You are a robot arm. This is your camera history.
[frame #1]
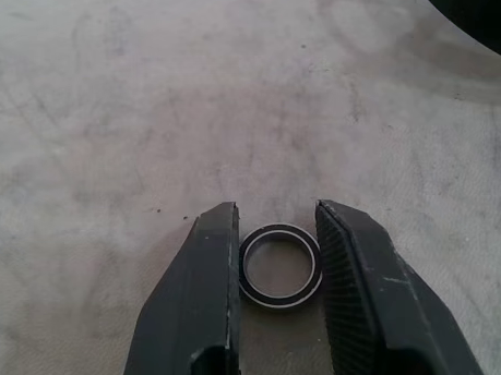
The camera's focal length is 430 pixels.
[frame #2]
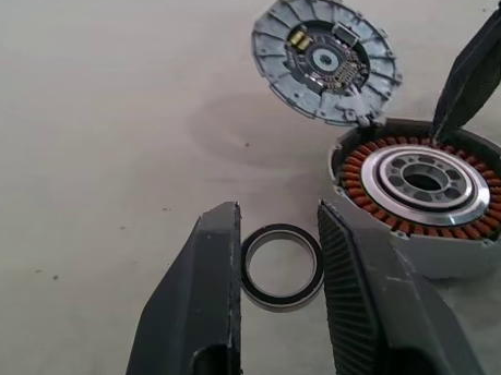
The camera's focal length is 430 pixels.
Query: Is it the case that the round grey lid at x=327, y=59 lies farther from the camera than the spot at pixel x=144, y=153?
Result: No.
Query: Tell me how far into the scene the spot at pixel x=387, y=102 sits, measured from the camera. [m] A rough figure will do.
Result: 0.21
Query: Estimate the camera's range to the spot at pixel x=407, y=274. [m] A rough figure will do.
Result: 0.07
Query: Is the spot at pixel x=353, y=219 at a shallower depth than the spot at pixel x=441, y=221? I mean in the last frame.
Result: Yes.
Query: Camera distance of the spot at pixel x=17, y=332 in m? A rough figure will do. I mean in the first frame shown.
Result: 0.09
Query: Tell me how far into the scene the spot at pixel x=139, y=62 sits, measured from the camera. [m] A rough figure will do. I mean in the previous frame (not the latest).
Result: 0.14
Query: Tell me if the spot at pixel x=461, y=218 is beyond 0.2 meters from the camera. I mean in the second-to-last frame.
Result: No.
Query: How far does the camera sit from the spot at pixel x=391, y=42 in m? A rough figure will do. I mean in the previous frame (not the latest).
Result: 0.15
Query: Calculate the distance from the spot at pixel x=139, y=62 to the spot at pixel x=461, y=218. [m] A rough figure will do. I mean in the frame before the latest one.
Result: 0.11
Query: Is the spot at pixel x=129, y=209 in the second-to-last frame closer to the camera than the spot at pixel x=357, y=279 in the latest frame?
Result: No.
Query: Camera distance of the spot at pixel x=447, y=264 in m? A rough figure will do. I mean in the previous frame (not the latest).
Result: 0.10
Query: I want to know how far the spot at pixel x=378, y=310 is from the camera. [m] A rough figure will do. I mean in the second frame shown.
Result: 0.06
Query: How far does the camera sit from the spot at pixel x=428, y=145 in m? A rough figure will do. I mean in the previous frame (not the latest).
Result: 0.12
